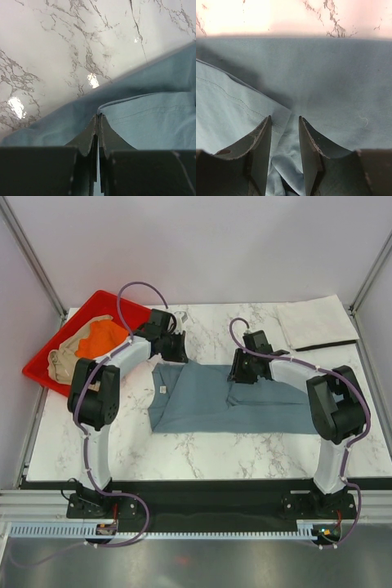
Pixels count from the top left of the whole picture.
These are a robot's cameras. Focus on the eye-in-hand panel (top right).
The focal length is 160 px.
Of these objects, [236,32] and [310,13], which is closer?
[310,13]

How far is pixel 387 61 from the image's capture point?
123mm

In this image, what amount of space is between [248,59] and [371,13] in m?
0.113

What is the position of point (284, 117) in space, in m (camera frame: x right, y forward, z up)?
(-0.009, 0.162, -0.020)

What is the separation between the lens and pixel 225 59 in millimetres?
171

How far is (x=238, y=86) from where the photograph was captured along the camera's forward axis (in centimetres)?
16.2

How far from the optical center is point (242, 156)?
6.0cm

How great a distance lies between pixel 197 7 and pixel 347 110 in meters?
0.195

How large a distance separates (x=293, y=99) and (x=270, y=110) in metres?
0.027

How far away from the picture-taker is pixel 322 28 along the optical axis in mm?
135

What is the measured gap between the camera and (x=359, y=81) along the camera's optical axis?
132 millimetres

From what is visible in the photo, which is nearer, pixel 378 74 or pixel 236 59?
pixel 378 74

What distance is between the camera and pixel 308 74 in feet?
0.476

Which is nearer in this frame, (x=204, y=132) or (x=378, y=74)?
(x=378, y=74)

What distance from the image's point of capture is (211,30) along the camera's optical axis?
0.574 feet

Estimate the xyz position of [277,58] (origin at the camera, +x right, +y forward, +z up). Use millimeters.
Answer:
(-16, 149, 37)

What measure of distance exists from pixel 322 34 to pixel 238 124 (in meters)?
0.133

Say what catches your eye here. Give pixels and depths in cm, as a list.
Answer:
- shirt (340, 82): 13.7 cm
